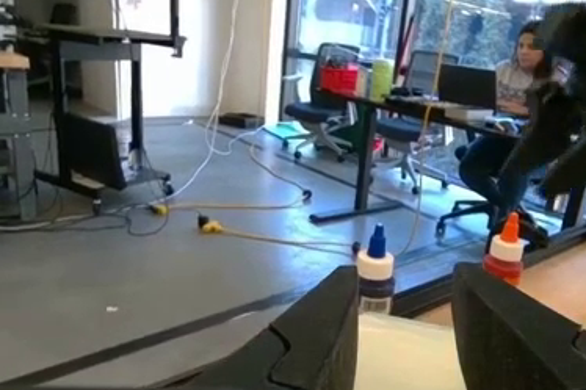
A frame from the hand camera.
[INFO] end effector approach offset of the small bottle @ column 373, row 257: 10 inches
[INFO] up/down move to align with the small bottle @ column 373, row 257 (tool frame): 5 inches down
